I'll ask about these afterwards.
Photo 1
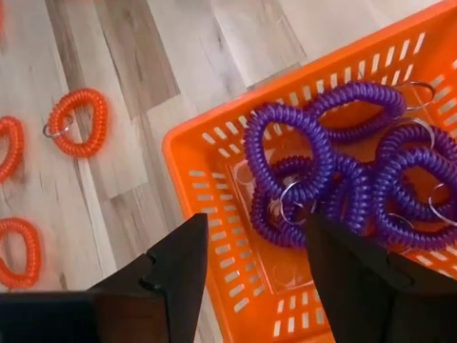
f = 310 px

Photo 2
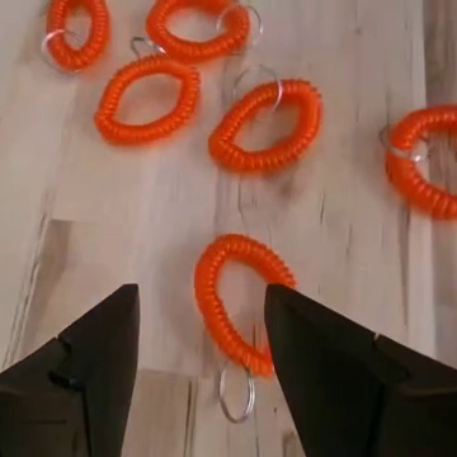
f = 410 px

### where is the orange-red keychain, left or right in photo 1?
Left.

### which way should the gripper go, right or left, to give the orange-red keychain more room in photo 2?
Left.

